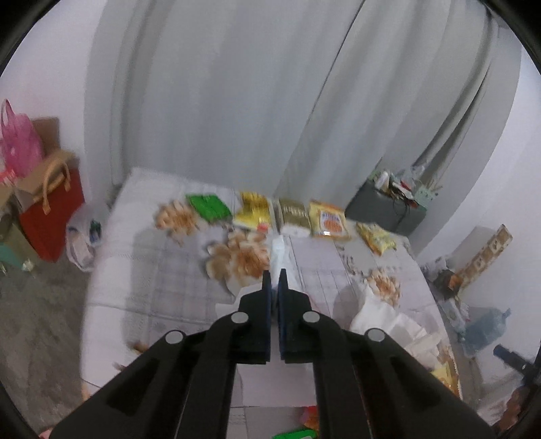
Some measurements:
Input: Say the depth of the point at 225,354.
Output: Somewhere near 2.3 in.
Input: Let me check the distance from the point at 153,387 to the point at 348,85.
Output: My estimate is 38.8 in.
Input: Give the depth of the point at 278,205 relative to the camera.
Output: 15.1 in from the camera.
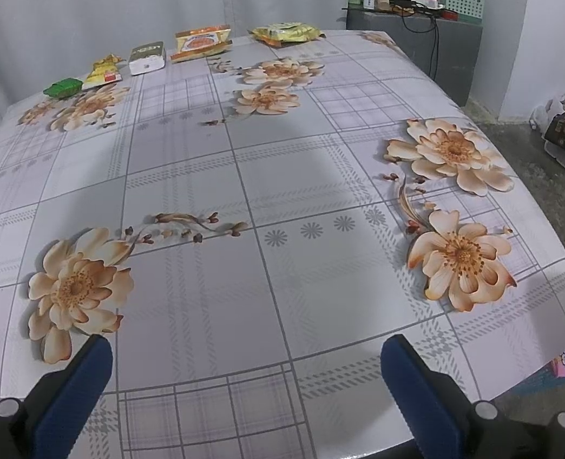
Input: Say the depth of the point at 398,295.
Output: Somewhere near 7.5 in.
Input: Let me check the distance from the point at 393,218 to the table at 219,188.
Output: My estimate is 5.2 in.
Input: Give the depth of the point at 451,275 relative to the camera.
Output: 7.7 in from the camera.
